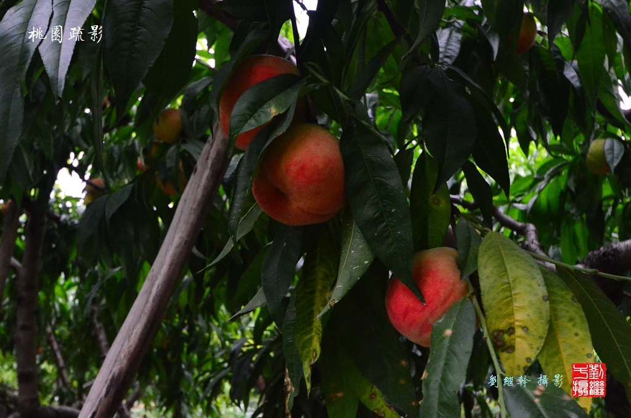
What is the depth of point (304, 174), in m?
0.436
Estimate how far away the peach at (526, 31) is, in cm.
83.2
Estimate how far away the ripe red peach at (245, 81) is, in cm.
48.7
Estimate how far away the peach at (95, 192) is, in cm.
202.9
